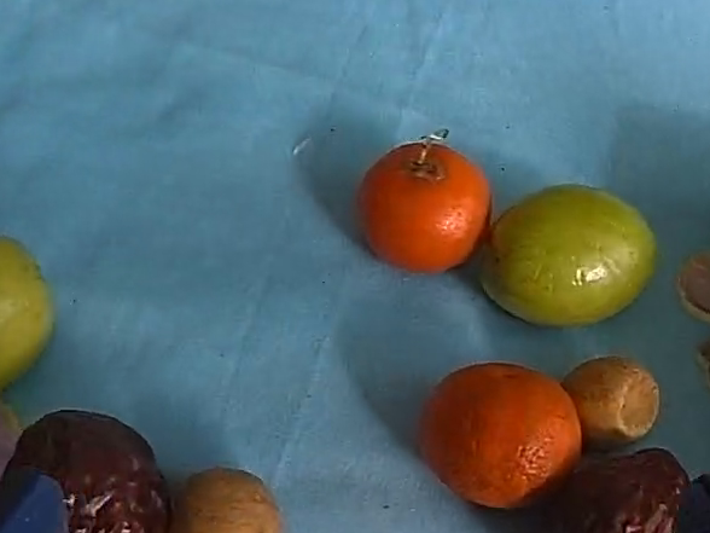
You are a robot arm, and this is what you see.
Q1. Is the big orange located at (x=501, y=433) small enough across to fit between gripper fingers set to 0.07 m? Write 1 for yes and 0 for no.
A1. 1

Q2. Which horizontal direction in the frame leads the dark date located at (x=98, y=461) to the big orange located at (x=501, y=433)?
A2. right

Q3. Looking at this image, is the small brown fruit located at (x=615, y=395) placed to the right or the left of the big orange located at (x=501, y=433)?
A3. right

